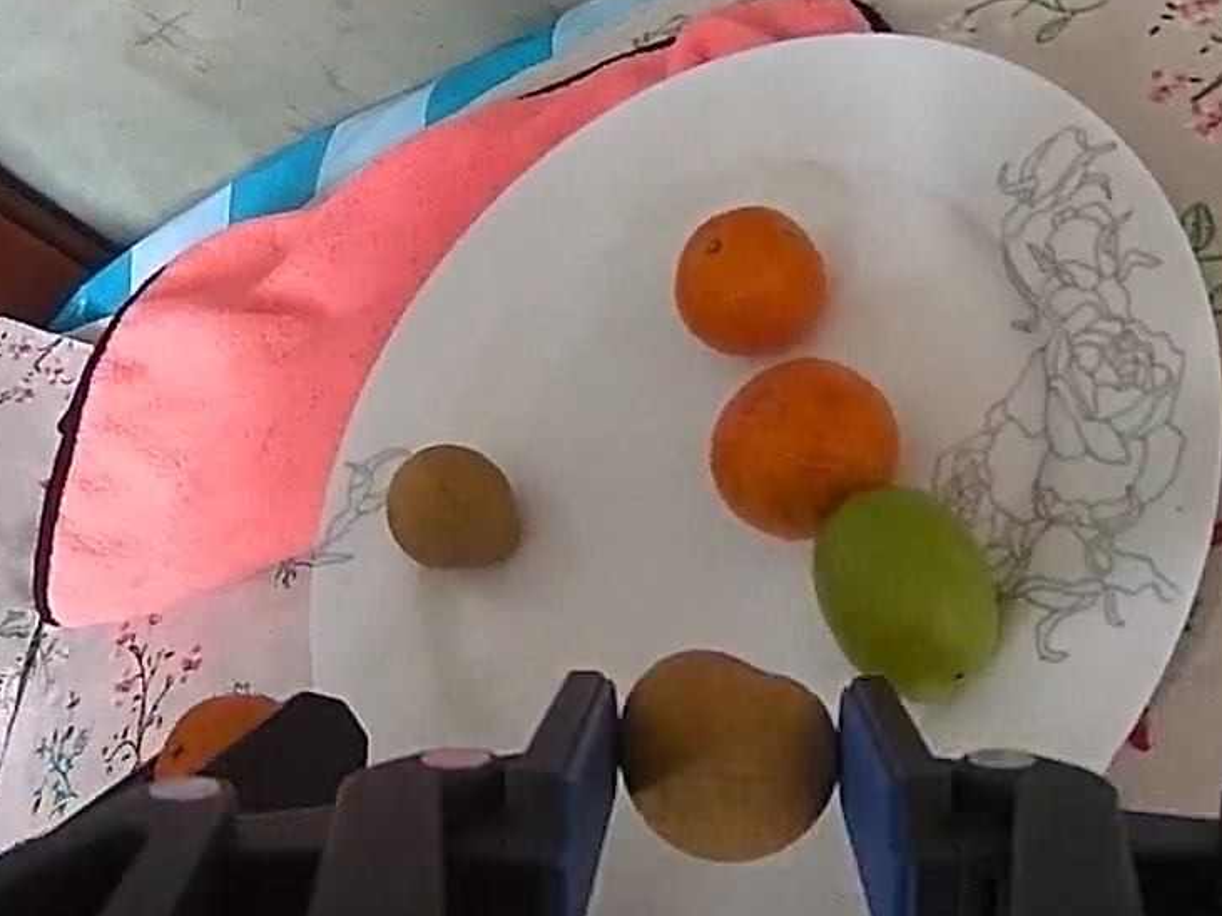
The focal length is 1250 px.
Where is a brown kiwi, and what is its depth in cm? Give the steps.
Location: (726, 753)
Endpoints: (729, 657), (729, 865)
Size in the image = 865 - 657 = 208 px
Physical size: about 2.4 cm
Depth = focal length * physical size / size in the image = 1250 * 2.4 / 208 = 14.4 cm
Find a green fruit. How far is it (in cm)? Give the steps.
Location: (901, 589)
Endpoints: (843, 502), (969, 681)
Size in the image = sqrt((969 - 843)^2 + (681 - 502)^2) = 219 px
Physical size: about 3.6 cm
Depth = focal length * physical size / size in the image = 1250 * 3.6 / 219 = 20.5 cm
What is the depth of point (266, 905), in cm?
8.7
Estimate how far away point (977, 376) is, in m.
0.230
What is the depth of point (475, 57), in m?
0.410
